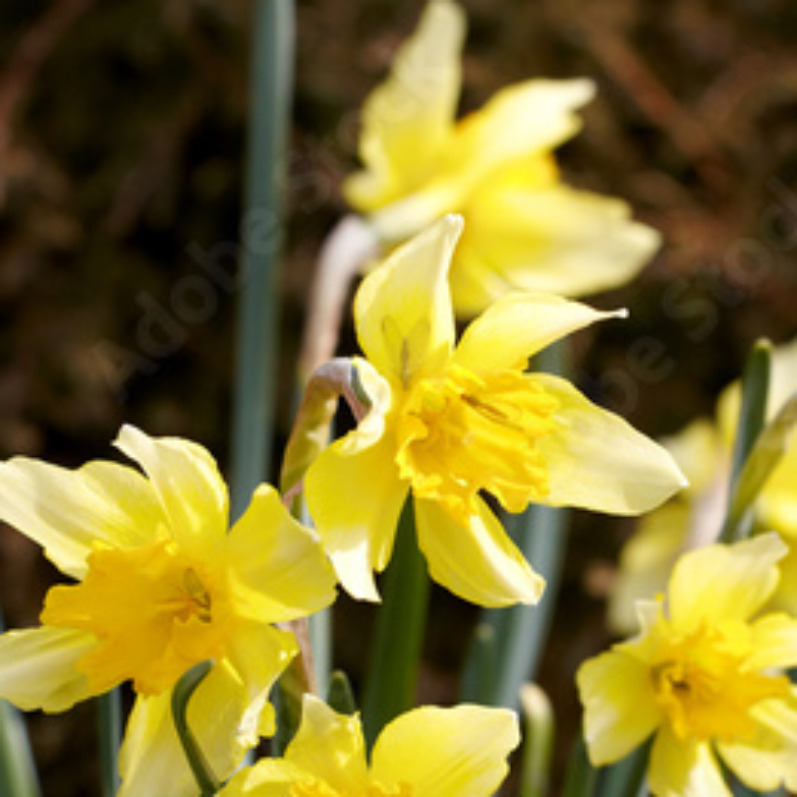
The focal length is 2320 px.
<question>Can the hand, opened 0.02 m, get around the flower center seen at column 141, row 615? True or false?</question>
<answer>False.</answer>
<question>How far from the camera would you say the flower center seen at column 141, row 615 is?</question>
<answer>0.479 m.</answer>
